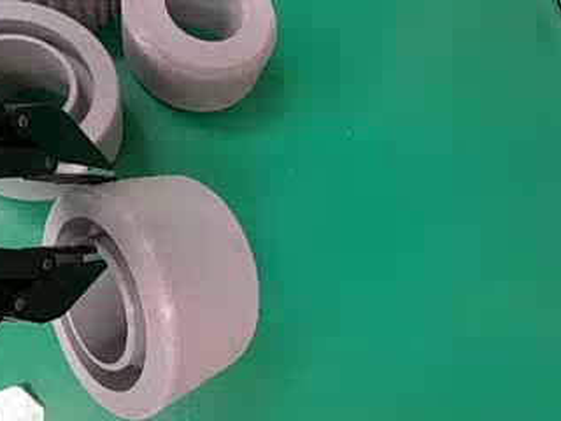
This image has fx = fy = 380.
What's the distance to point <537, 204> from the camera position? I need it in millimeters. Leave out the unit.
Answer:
375
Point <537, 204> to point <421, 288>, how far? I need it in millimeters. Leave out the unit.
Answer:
165
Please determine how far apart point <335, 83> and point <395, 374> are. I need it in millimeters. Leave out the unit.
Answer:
237
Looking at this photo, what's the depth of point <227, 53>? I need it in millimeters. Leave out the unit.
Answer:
234
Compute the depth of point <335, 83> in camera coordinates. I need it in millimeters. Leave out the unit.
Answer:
323
